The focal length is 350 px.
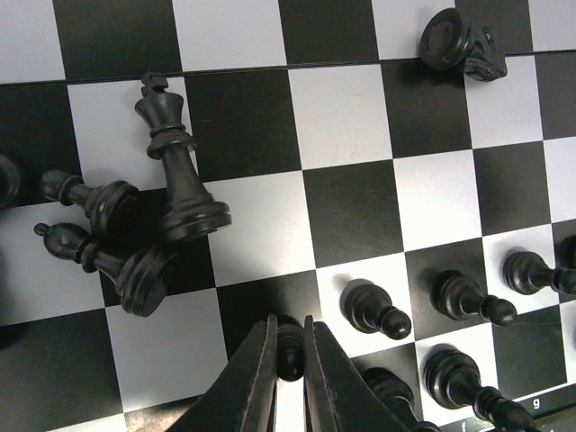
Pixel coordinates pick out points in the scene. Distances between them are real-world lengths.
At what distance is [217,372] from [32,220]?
6.8 cm

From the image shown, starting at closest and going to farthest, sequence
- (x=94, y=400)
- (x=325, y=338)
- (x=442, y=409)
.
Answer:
(x=325, y=338) < (x=94, y=400) < (x=442, y=409)

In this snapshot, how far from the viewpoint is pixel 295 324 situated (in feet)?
0.356

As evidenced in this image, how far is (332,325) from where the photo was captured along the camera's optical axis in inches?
4.50

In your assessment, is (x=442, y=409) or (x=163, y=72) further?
(x=442, y=409)

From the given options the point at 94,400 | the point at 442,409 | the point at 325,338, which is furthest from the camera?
the point at 442,409

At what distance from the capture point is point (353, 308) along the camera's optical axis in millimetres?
112

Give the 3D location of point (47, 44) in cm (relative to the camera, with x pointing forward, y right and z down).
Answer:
(9.5, -6.6, -4.7)

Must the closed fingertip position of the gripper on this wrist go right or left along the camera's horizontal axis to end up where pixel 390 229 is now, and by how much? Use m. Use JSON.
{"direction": "right", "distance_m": 0.033}

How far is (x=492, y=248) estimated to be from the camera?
127mm

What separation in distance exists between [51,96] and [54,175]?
0.023 m

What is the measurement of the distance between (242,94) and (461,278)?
0.094 m

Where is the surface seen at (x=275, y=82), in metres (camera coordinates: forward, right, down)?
(0.108, -0.004, -0.042)

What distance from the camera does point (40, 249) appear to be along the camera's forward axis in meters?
0.096

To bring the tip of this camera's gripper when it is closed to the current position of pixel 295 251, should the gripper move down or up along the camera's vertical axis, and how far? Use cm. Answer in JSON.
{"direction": "up", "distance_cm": 2.3}

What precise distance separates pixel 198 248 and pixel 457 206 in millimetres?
89

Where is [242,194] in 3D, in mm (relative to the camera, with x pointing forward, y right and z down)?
(107, -14, -7)

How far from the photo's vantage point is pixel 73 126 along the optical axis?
0.097 m

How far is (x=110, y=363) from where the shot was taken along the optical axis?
10.0 cm

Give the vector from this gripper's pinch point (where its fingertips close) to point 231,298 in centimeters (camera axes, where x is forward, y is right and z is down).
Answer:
(1.1, -1.8, -0.9)

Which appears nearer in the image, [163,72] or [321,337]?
[321,337]

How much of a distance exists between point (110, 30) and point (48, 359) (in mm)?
94

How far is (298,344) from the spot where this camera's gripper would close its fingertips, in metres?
0.002

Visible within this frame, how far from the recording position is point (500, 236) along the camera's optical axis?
0.419ft

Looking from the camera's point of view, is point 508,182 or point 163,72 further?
point 508,182

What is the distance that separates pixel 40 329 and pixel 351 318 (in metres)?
0.090

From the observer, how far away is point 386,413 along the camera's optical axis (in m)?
0.052
